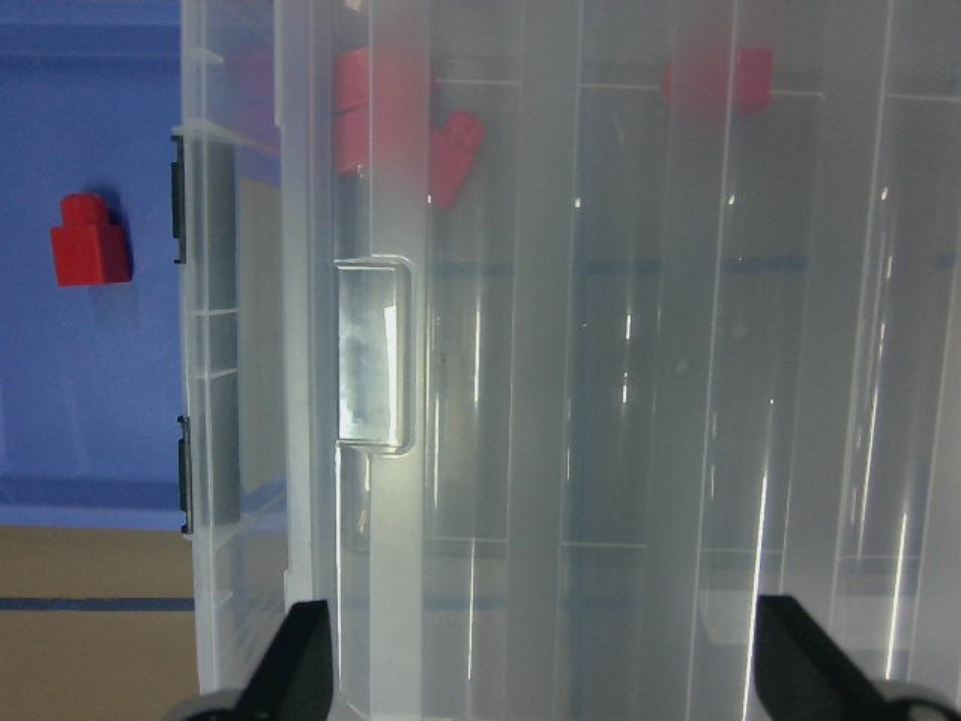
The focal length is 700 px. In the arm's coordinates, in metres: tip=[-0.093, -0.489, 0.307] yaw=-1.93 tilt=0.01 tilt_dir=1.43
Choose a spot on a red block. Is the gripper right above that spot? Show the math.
Red block: at (87, 244)
Spot straight below the gripper: (511, 394)
Error right in the picture ≈ -0.262 m
Error up in the picture ≈ 0.104 m
Picture right, in the arm's axes = (cos(yaw), sin(yaw)) = (cos(-1.93), sin(-1.93)) = (-0.352, -0.936)
Picture up, in the arm's axes = (-sin(yaw), cos(yaw)) = (0.936, -0.352)
Move = error right × picture right + error up × picture up = -0.262 × (-0.352, -0.936) + 0.104 × (0.936, -0.352) = (0.190, 0.209) m
New position = tip + move = (-0.093, -0.489) + (0.190, 0.209) = (0.097, -0.280) m
Distance to move = √(0.190² + 0.209²) = 0.282 m
Lined up (within 0.02 m)? 0.282 ≥ 0.02, so no
